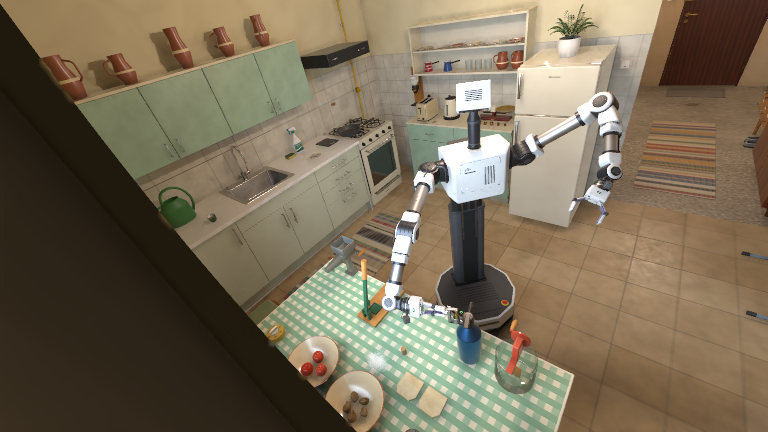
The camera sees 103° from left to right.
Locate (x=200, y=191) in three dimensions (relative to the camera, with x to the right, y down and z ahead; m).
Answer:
(-1.637, -0.219, 2.762)

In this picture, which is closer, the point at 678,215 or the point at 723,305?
the point at 723,305

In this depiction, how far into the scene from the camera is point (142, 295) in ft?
0.271

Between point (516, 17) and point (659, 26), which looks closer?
point (516, 17)

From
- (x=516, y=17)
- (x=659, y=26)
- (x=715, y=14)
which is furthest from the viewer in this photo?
(x=659, y=26)

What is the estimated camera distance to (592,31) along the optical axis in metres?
2.484

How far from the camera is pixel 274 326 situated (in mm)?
1646

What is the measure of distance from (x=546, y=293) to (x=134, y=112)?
3217mm

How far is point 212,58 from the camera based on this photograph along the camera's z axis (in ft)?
8.471

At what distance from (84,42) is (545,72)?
3.148 meters

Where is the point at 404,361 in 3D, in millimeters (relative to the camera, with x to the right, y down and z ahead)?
(92, 654, 1391)

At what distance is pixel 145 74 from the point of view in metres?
2.275

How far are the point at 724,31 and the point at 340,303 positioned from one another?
662.6cm

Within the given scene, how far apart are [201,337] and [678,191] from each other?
4199 mm

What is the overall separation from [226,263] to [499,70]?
2974mm

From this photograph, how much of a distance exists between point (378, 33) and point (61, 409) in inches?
166.64

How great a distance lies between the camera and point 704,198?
2921 mm

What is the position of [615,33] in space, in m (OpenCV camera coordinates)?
(1.800, -1.419, 2.408)

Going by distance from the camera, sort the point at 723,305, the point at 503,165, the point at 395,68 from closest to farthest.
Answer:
1. the point at 503,165
2. the point at 723,305
3. the point at 395,68

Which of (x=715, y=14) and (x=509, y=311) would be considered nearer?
(x=509, y=311)

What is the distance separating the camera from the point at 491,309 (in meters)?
2.099

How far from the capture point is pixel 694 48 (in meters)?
4.731

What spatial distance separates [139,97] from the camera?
6.757ft
